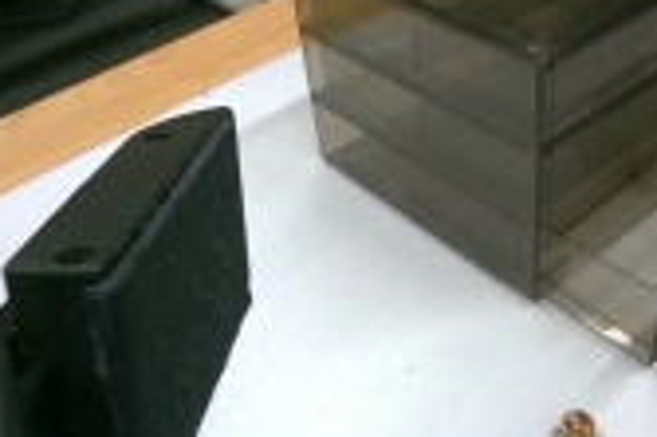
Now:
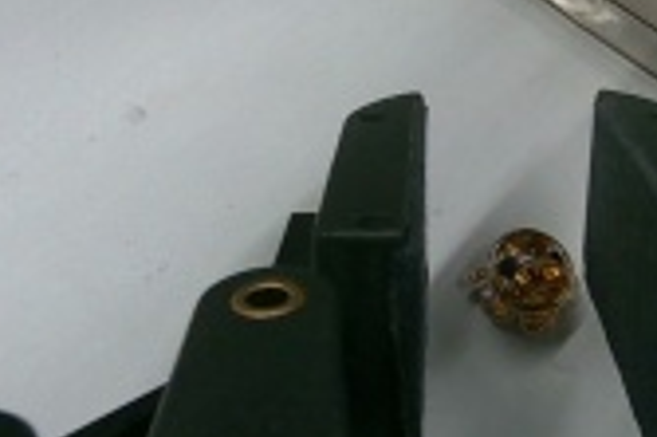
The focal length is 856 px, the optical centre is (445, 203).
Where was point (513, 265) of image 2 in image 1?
[570, 422]
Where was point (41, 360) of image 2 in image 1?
out of view
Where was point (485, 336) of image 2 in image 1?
out of view
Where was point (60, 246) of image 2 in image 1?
[384, 420]
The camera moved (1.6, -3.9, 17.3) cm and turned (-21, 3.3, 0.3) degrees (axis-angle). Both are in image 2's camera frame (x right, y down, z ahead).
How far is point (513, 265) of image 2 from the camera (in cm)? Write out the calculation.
In image 1: (570, 422)
Lens distortion: small
Corrected for the turn = (570, 422) rotated by (21, -3.3, -0.3) degrees = (517, 102)
Disparity in y = 102 - 265 = -163 px
Pixels from centre = 102 - 203 = -101 px
Depth = (focal length · move down - pixels from centre · move ahead) / disparity = (856 · (-3.9) - (-101) · 17.3) / (-163) = (-3338.4 - (-1747.3)) / (-163) = -1591.1 / (-163) = 9.8 cm
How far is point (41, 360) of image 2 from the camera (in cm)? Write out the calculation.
In image 1: out of view, so can't triangulate
Estimated depth ≈ 10.8 cm
